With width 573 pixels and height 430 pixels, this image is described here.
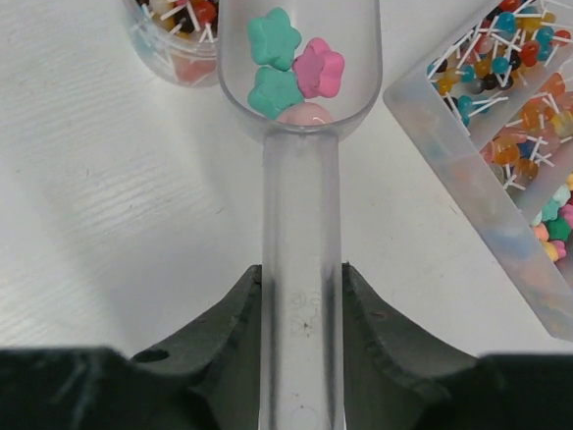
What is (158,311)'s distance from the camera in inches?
11.13

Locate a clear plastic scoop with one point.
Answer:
[300,192]

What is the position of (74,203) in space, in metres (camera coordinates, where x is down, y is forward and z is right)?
(-0.007, 0.272, -0.133)

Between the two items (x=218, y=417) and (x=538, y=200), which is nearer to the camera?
(x=218, y=417)

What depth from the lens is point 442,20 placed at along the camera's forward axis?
367 mm

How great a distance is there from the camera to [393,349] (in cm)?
7.6

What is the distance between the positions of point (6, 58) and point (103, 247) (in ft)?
0.419

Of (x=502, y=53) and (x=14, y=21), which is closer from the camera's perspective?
(x=14, y=21)

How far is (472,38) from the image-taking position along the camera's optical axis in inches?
13.44

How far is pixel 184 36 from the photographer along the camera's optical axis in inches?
10.91

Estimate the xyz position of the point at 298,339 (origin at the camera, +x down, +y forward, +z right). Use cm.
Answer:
(3.6, 12.2, 0.4)

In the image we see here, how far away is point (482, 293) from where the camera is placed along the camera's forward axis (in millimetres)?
364

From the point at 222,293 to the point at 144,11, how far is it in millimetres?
185

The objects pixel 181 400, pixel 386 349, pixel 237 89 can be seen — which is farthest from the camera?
pixel 237 89

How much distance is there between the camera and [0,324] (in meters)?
0.256

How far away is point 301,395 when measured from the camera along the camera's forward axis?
0.116 meters

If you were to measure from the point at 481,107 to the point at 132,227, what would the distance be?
0.293 m

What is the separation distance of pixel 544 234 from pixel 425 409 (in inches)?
15.16
